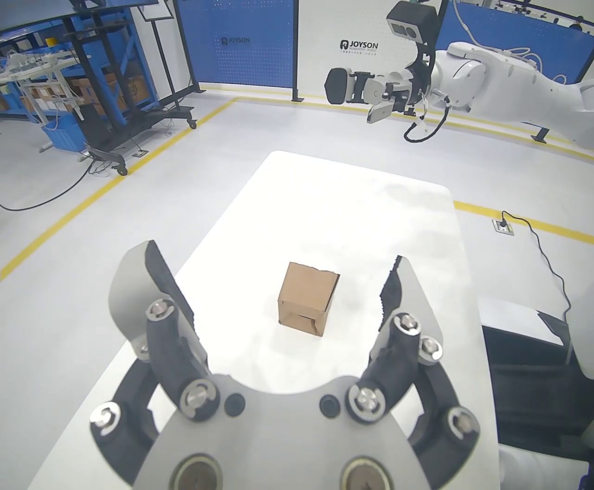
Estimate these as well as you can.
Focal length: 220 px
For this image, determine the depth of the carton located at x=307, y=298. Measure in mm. About 329 millimetres
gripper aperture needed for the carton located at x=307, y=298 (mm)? About 75 millimetres
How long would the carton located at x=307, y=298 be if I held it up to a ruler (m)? About 0.111 metres
